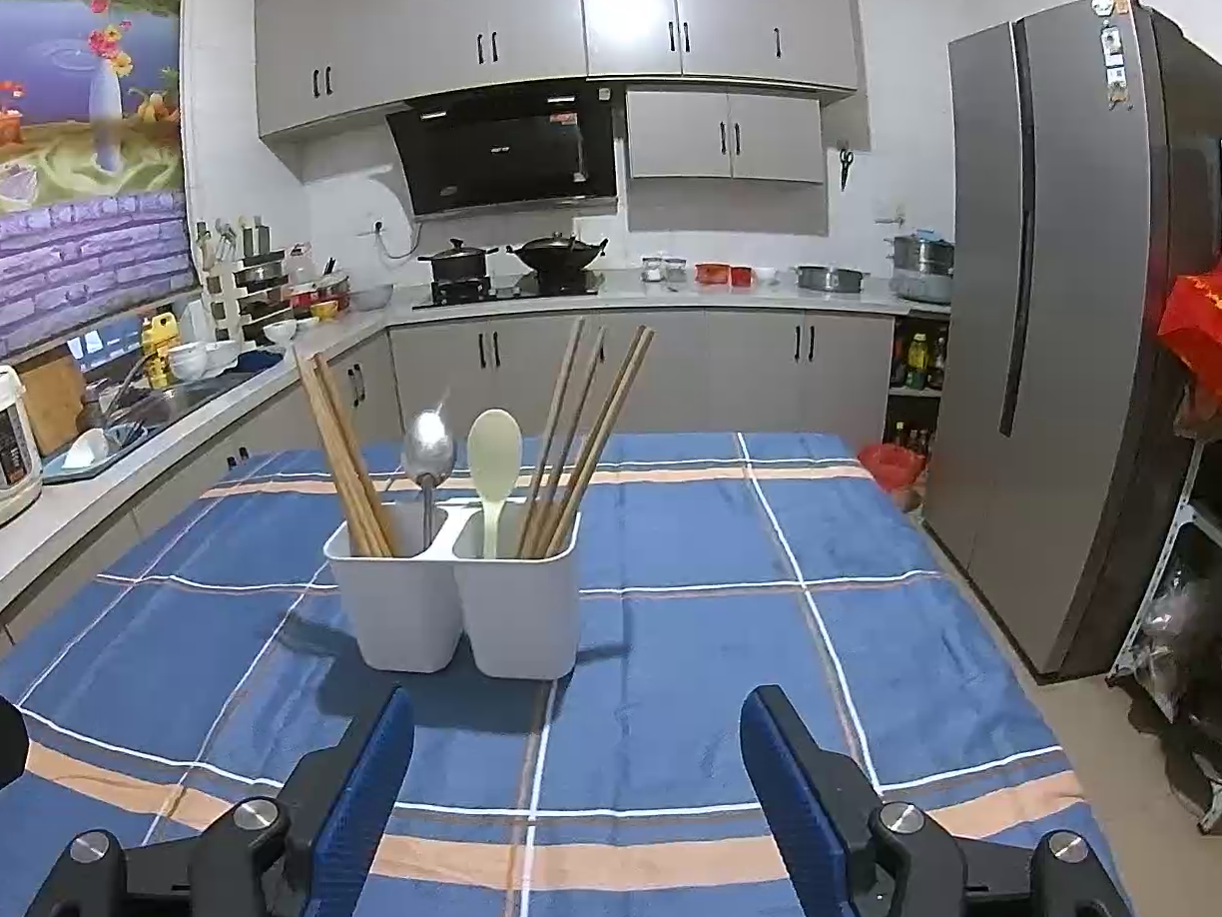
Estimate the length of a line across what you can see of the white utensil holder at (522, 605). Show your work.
Actual size ≈ 11.3 cm
Opposite edges: (513, 500), (517, 677)
Apparent size = √((517 − 513)² + (677 − 500)²) = 177 px
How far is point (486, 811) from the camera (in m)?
0.29
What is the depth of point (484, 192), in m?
2.29
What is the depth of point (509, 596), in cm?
34.3
